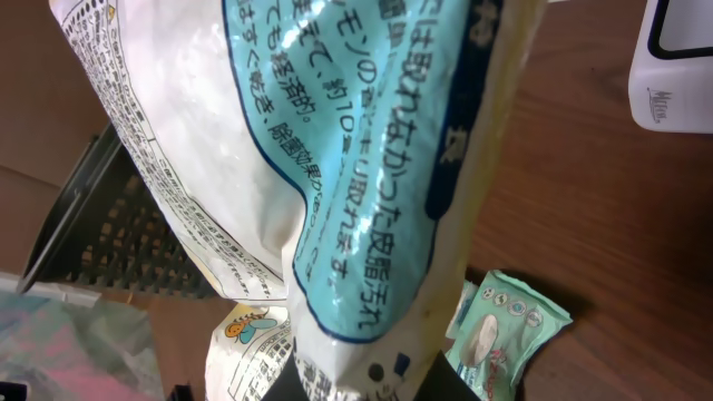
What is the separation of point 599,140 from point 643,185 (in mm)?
57

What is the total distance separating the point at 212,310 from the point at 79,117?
469 millimetres

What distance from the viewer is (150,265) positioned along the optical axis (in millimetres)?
511

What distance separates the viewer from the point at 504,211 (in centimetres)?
35.7

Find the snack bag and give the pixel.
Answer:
(368, 167)

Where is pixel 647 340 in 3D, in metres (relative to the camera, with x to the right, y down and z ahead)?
(0.202, 0.097, 0.246)

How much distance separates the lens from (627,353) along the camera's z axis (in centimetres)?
25.0

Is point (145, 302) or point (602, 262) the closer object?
point (602, 262)

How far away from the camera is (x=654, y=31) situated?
0.27 meters

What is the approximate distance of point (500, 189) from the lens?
368 millimetres

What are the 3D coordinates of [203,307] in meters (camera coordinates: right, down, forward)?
(-0.284, 0.207, 0.682)

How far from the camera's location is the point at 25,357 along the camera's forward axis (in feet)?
2.57

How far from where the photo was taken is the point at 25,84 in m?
0.67

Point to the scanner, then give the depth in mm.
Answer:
(674, 67), 251 mm

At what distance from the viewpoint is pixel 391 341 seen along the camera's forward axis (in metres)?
0.06

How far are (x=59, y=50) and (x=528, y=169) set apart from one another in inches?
32.60

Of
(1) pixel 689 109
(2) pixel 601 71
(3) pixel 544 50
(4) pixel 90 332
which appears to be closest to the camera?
(1) pixel 689 109

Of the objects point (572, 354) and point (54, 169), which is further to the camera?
point (54, 169)
